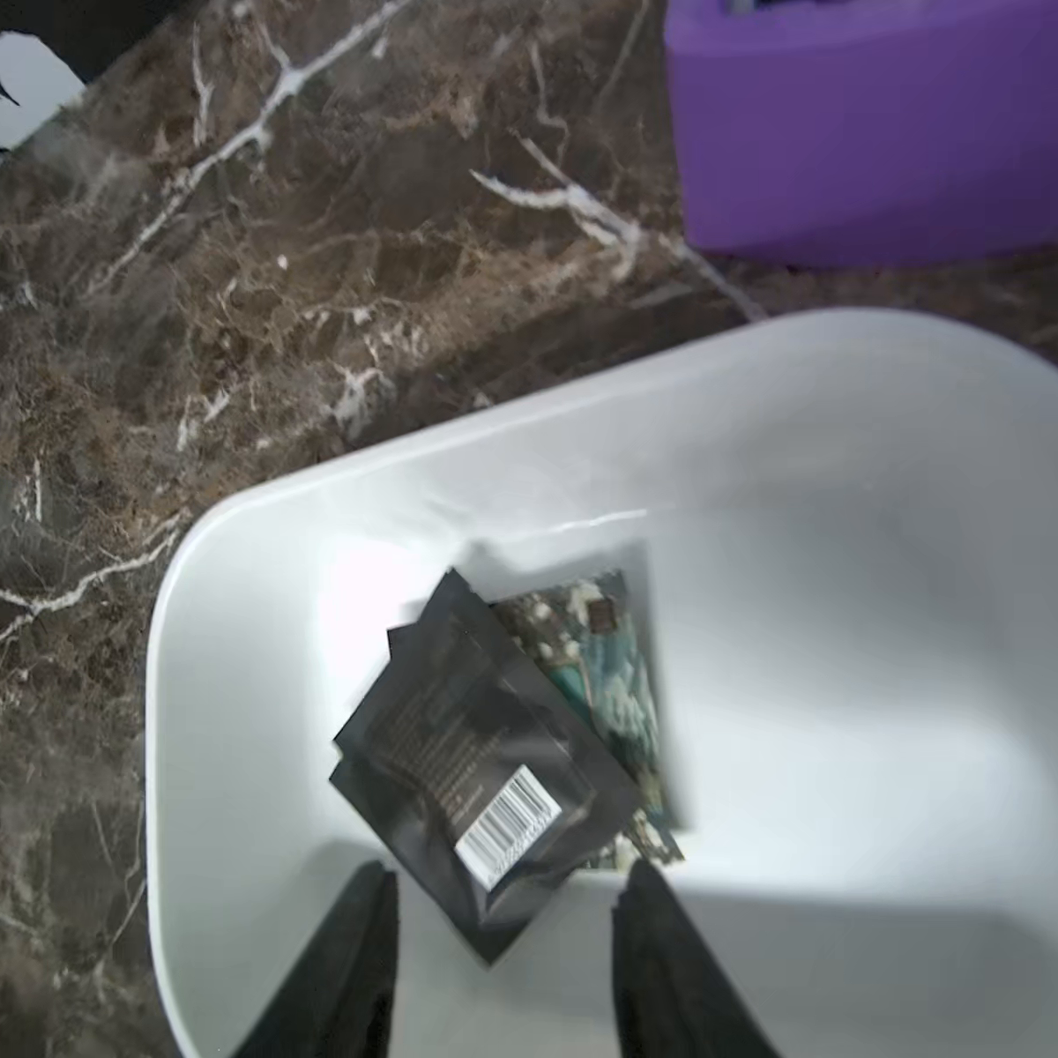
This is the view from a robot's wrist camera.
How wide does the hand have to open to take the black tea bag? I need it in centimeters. 8.4 centimeters, roughly.
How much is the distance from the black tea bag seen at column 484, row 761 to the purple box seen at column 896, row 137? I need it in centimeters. Approximately 17.6 centimeters.
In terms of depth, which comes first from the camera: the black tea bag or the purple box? Pretty sure it's the purple box.
